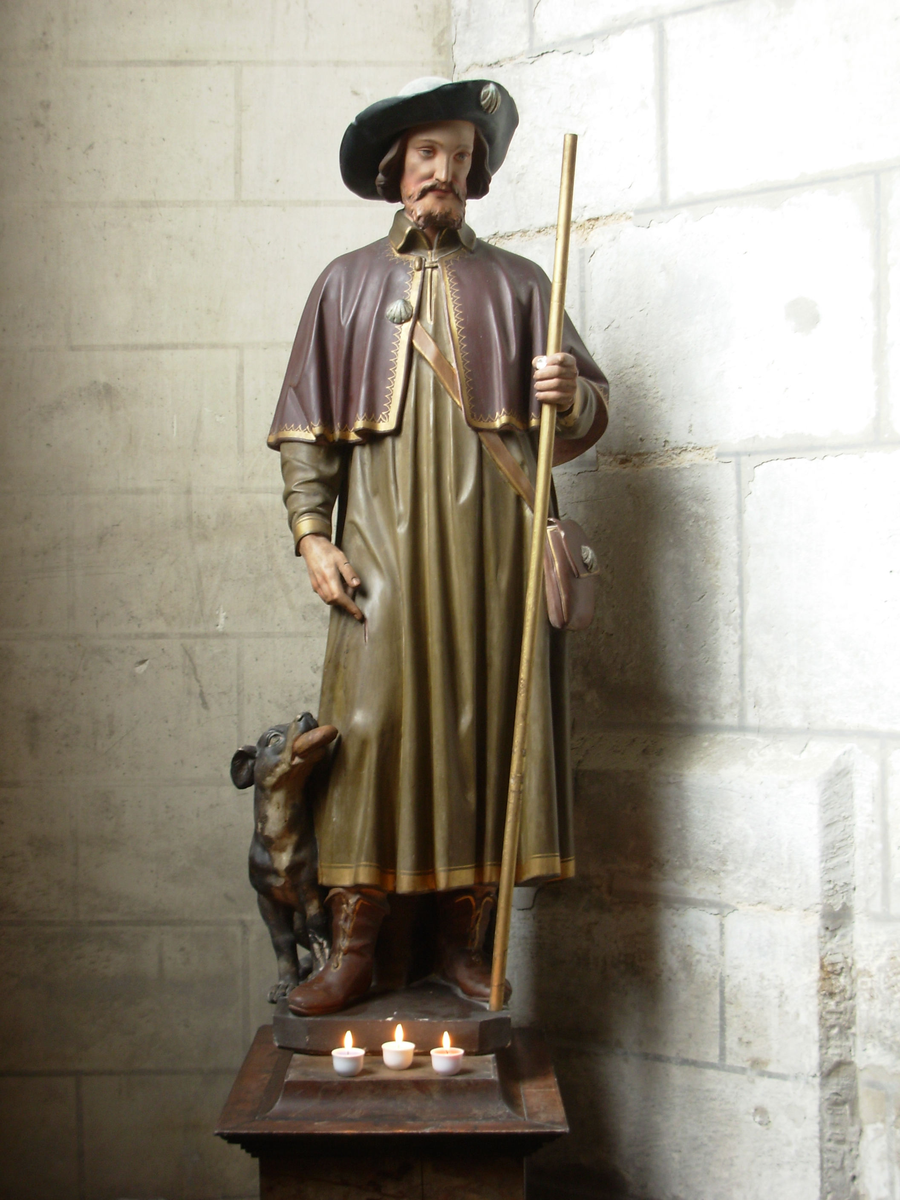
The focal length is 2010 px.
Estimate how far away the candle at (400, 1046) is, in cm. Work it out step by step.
Endpoints: (399, 1023), (398, 1070)
True span ≈ 6.6 cm
Span in the image = √((399 - 398)² + (1070 - 1023)²) = 47 px
Distance = focal length × true span / span in the image = 2010 × 6.6 / 47 = 282.3 cm
